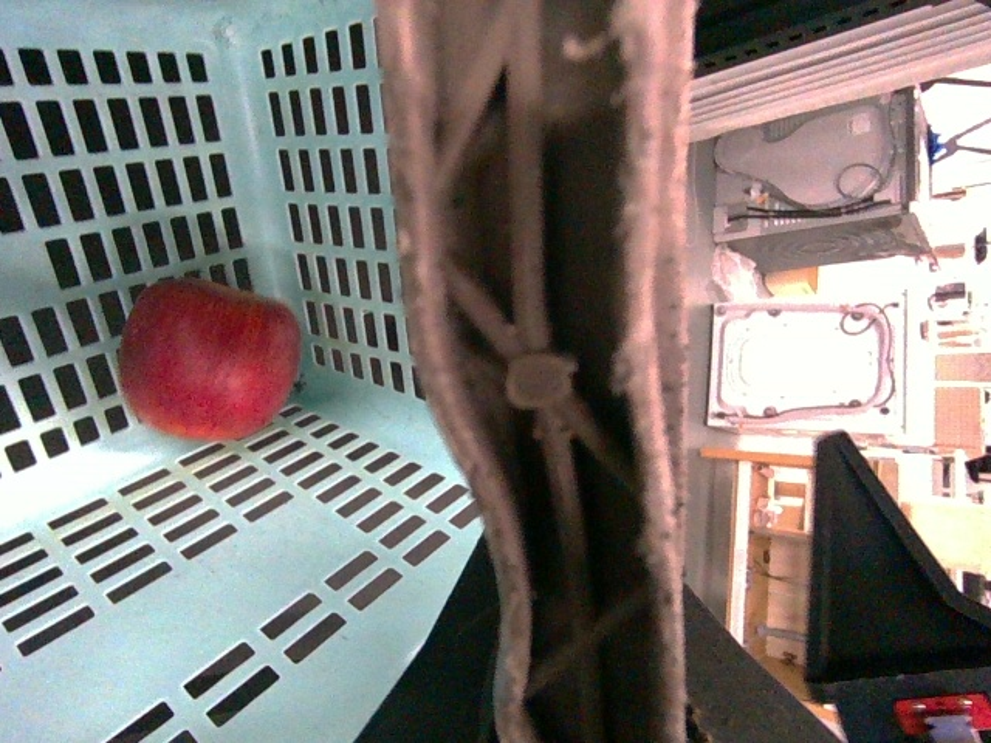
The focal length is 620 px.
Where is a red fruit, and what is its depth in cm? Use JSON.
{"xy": [208, 349], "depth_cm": 26.2}
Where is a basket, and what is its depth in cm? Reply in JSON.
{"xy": [245, 588], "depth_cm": 24.3}
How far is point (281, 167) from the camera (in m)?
0.310
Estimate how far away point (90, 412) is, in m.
0.290
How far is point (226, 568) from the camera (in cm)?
25.2
